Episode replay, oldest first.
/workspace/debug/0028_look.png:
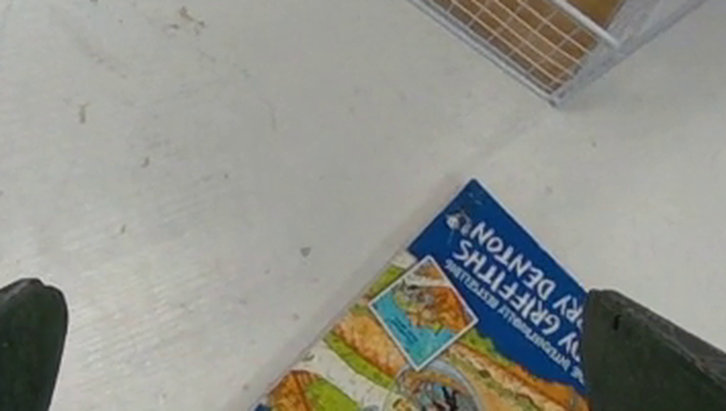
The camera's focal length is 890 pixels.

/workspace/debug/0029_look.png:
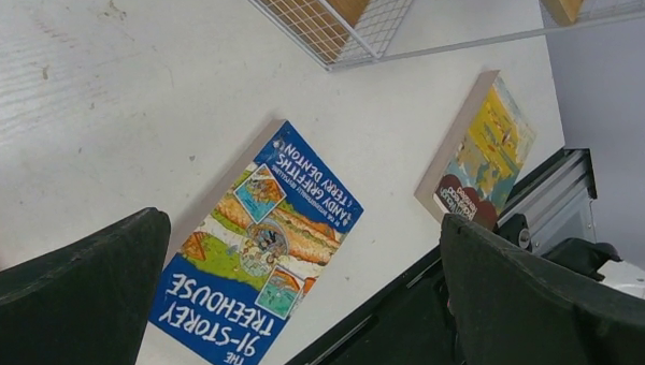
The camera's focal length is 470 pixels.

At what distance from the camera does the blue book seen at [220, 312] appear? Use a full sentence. In this image, the depth of the blue book seen at [220, 312] is roughly 38.7 centimeters.
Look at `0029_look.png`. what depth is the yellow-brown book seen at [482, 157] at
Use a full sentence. Measured from the camera, the yellow-brown book seen at [482, 157] is 57.6 centimeters away.
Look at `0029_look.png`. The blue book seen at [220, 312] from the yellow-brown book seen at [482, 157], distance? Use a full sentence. A straight line from the blue book seen at [220, 312] to the yellow-brown book seen at [482, 157] would be 36.6 centimeters long.
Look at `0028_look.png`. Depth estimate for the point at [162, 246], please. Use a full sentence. By my estimate, the point at [162, 246] is 41.1 centimeters from the camera.
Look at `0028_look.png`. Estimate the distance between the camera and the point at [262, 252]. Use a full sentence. The distance from the camera to the point at [262, 252] is 42.1 centimeters.
